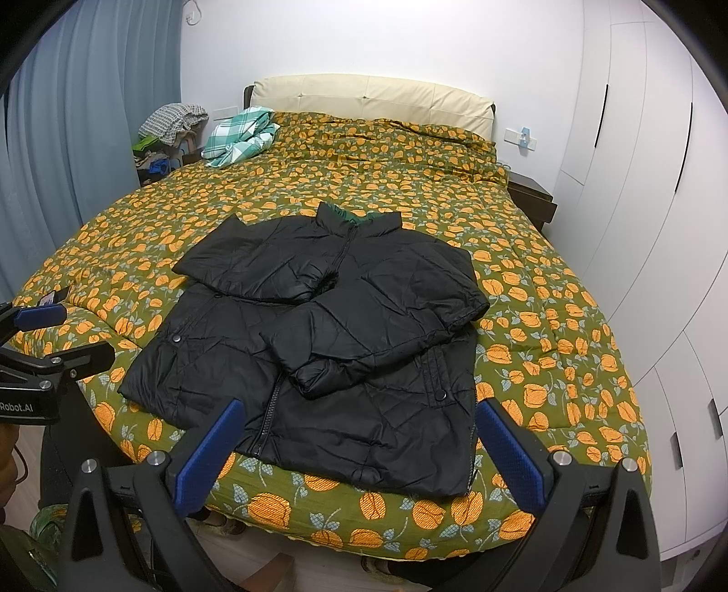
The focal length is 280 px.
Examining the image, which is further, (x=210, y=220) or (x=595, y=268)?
(x=595, y=268)

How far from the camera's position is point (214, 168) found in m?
1.212

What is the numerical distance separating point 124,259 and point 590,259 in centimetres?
219.3

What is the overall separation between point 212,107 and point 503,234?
2.478 metres

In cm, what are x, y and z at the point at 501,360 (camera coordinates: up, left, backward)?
(-8.1, -24.4, -43.2)

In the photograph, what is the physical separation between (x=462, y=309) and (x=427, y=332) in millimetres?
72

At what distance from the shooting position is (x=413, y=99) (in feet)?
4.528

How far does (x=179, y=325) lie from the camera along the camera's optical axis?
401mm

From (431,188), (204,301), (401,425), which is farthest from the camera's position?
(431,188)

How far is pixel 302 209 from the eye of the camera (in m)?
0.799

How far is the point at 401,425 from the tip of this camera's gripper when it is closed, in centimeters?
20.5

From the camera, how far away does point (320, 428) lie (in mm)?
294

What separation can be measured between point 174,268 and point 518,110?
223.5cm

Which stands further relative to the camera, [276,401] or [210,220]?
[210,220]

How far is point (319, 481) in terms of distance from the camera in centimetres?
26.9

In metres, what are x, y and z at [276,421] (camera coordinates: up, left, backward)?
(-0.128, 0.097, -0.303)

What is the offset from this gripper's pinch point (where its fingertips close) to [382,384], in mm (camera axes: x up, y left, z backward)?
(-54, -29, -222)

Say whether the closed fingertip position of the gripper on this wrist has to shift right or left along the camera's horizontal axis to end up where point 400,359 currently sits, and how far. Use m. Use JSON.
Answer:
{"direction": "right", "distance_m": 0.055}

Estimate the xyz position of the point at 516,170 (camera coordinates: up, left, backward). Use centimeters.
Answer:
(109.5, -120.7, -169.1)

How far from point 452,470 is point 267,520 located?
0.697 ft

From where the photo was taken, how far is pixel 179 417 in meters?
0.289

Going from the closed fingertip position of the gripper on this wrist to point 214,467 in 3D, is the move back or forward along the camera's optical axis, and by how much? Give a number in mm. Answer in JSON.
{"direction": "back", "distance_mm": 48}

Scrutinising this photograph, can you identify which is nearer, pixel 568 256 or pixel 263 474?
pixel 263 474

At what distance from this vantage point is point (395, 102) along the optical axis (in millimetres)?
1405

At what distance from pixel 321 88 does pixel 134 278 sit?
5.579 feet

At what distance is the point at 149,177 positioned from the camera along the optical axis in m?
1.523

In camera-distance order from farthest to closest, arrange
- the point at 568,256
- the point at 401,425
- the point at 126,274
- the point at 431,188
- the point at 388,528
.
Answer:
the point at 568,256 > the point at 431,188 > the point at 126,274 > the point at 401,425 > the point at 388,528
